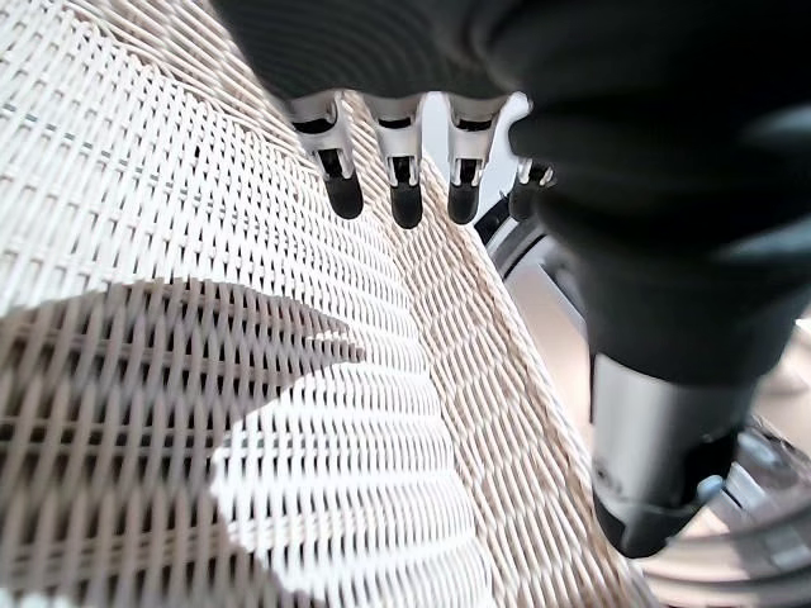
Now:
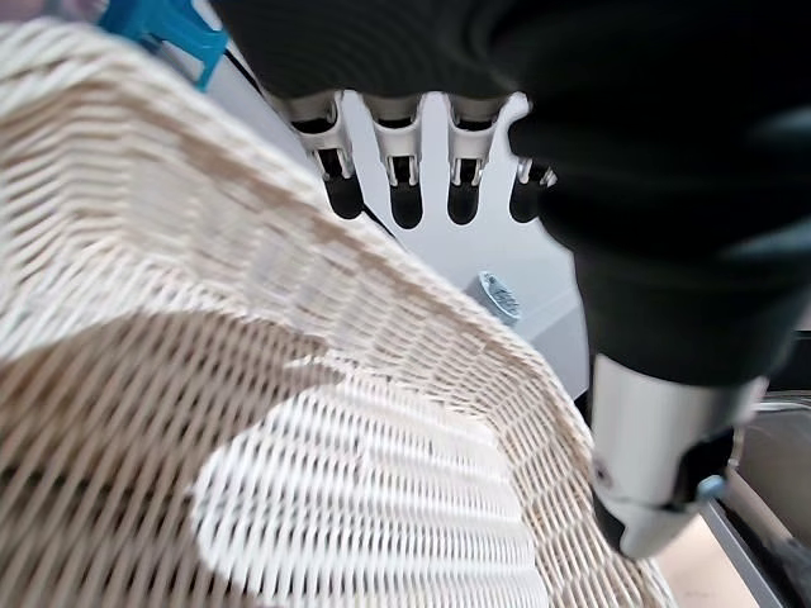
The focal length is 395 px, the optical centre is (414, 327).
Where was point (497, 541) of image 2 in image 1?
[374, 288]
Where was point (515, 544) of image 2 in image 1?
[394, 297]
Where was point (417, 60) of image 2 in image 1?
on the gripper
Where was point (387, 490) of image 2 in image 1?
[245, 205]
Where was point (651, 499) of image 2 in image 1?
on the gripper
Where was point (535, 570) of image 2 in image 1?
[412, 319]
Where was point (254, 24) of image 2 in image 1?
on the gripper
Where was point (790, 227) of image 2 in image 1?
on the gripper
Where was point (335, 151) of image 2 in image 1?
on the gripper
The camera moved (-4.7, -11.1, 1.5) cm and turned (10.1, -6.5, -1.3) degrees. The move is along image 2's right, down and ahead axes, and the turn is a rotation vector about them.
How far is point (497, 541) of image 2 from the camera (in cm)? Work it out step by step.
In image 1: (374, 288)
Lens distortion: small
Without the rotation = (374, 288) rotated by (-10.1, 6.5, 1.3) degrees = (419, 358)
Shift in y = 358 - 541 = -183 px
Pixels from centre = 358 - 327 = 31 px
Depth = (focal length * move down - pixels from centre * move ahead) / shift = (395 * (-11.1) - 31 * 1.5) / (-183) = (-4384.5 - 46.5) / (-183) = -4431 / (-183) = 24.2 cm
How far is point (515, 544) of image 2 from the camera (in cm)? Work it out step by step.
In image 1: (394, 297)
Lens distortion: small
Without the rotation = (394, 297) rotated by (-10.1, 6.5, 1.3) degrees = (439, 367)
Shift in y = 367 - 544 = -177 px
Pixels from centre = 367 - 327 = 40 px
Depth = (focal length * move down - pixels from centre * move ahead) / shift = (395 * (-11.1) - 40 * 1.5) / (-177) = (-4384.5 - 60) / (-177) = -4444.5 / (-177) = 25.1 cm
